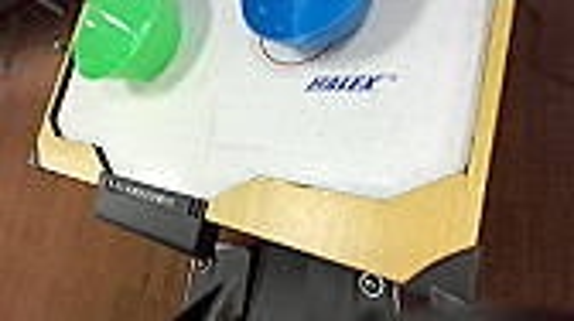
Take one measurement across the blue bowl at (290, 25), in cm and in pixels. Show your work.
Real size ≈ 11.9 cm
Opposite edges: (251, 25), (357, 25)
Size in the image = 357 - 251 = 106 px
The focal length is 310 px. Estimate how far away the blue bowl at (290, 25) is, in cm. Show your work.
Distance = focal length · real size / size in the image = 310 · 11.9 / 106 = 34.8 cm
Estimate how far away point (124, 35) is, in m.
0.556
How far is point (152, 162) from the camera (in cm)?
44.7
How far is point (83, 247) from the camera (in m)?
1.885
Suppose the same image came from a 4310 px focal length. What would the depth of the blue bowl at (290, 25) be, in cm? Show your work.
Distance = focal length · real size / size in the image = 4310 · 11.9 / 106 = 483.9 cm
